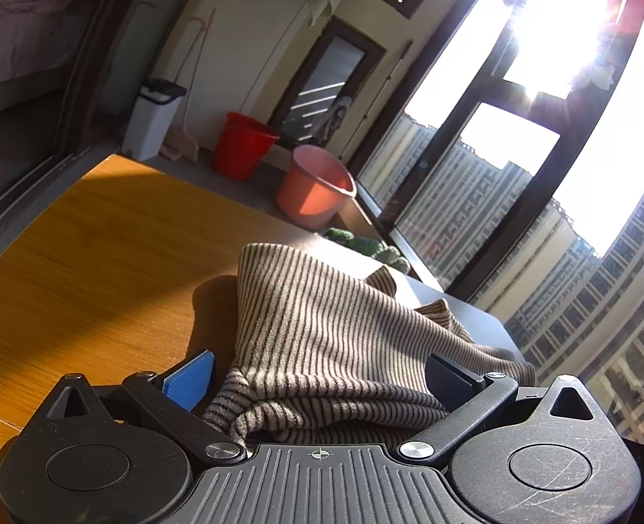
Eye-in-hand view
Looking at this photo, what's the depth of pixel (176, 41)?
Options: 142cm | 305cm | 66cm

142cm

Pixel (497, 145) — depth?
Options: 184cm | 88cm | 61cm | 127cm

127cm

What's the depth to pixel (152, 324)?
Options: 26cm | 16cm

16cm

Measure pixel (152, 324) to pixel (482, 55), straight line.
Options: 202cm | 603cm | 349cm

202cm

